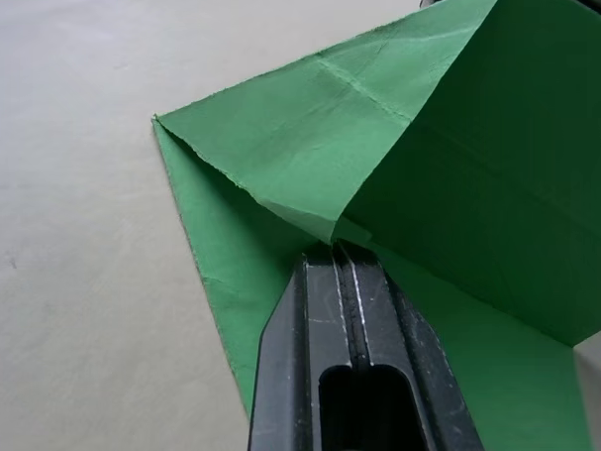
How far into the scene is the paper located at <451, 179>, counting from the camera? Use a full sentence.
Measured from the camera, the paper located at <451, 179> is 0.097 meters away.
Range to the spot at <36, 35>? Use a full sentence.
The z-distance from the camera to the spot at <36, 35> is 0.133 meters.
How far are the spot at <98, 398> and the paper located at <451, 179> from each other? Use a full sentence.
Between the spot at <98, 398> and the paper located at <451, 179>, the distance is 0.092 meters.
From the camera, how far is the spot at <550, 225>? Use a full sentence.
Seen from the camera, the spot at <550, 225> lies at a depth of 0.100 meters.
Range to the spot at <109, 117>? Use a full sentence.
As far as I can tell, the spot at <109, 117> is 0.117 meters from the camera.
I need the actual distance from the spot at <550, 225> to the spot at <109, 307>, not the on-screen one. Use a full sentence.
The Euclidean distance from the spot at <550, 225> to the spot at <109, 307> measures 0.110 meters.
